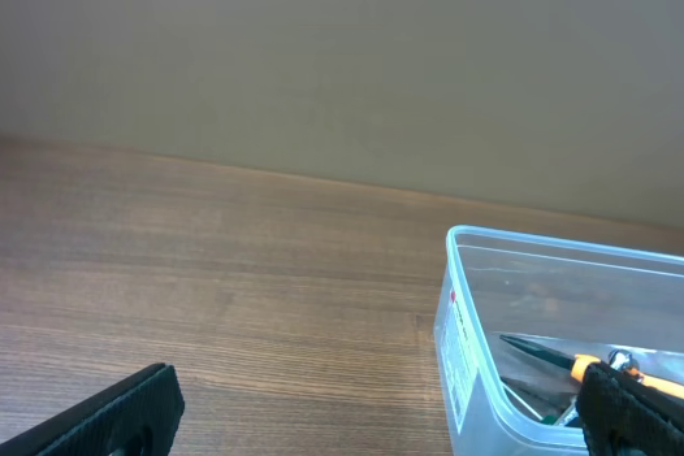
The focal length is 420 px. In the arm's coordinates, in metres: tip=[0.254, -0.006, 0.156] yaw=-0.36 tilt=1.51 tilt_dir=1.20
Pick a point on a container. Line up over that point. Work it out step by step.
Container: at (467, 339)
Where the gripper would land: below the image
Error right in the image ≈ 0.065 m
Error up in the image ≈ 0.117 m
Image right, in the arm's axes = (cos(yaw), sin(yaw)) = (cos(-0.36), sin(-0.36)) = (0.936, -0.352)
Image up, in the arm's axes = (-sin(yaw), cos(yaw)) = (0.352, 0.936)
Move = error right × image right + error up × image up = 0.065 × (0.936, -0.352) + 0.117 × (0.352, 0.936) = (0.102, 0.087) m
Target = tip + move = (0.254, -0.006) + (0.102, 0.087) = (0.356, 0.081) m
Length of the move = √(0.102² + 0.087²) = 0.134 m
Lined up to begin with (within 0.02 m)? 0.134 ≥ 0.02, so no
